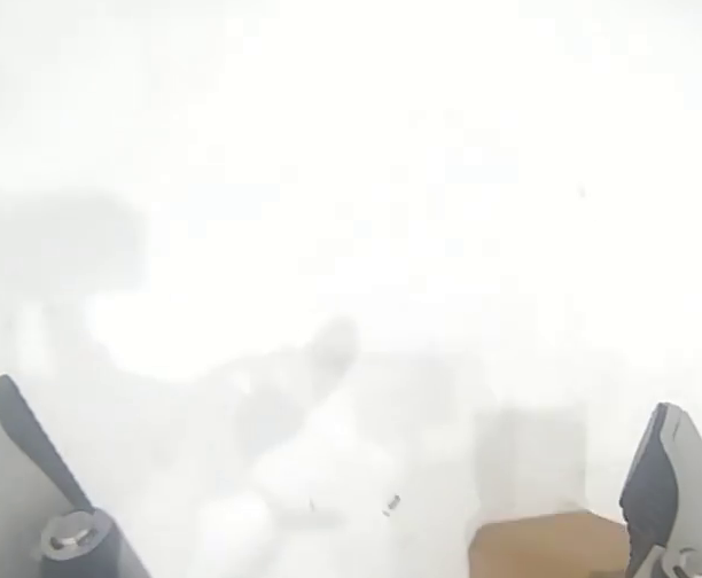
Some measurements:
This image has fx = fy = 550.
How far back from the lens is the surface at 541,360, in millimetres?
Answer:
It's 313 mm away.
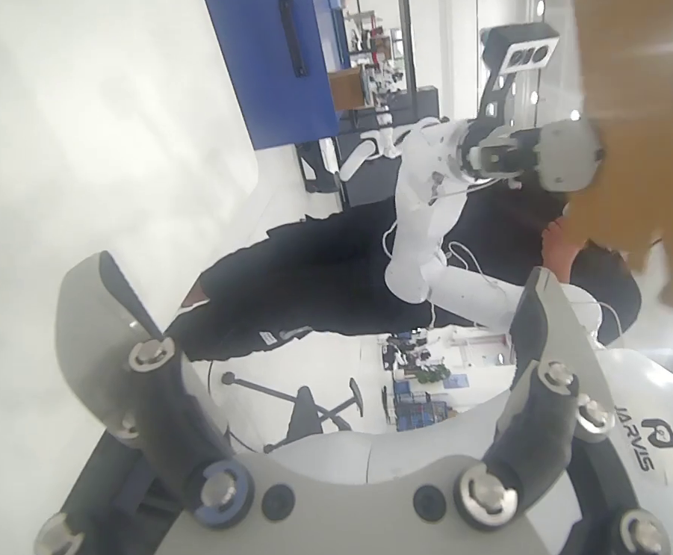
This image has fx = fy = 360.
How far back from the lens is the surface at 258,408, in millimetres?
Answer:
It's 2076 mm away.
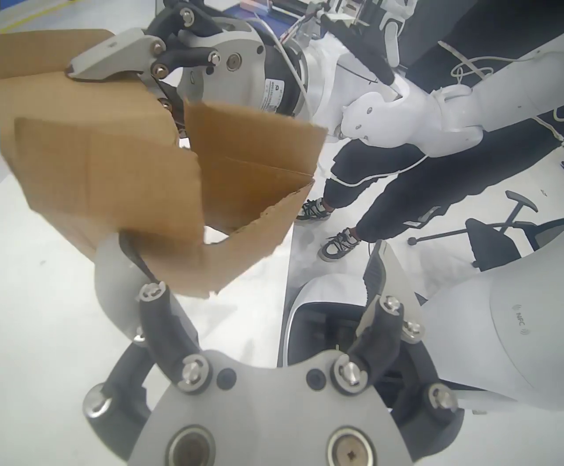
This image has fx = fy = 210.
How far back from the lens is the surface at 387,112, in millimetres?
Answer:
It's 243 mm away.
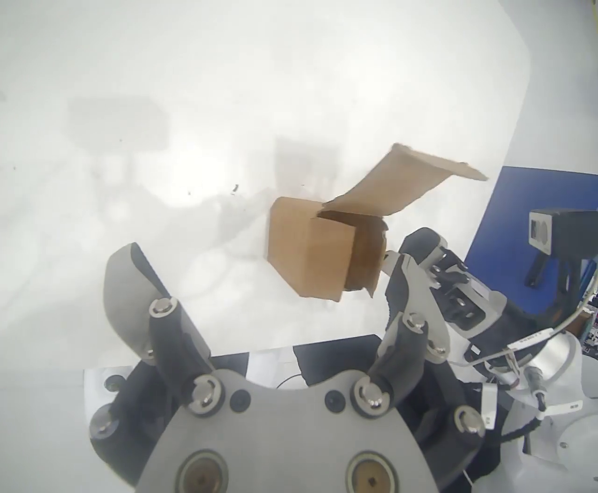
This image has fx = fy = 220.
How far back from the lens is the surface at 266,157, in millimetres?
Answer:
It's 232 mm away.
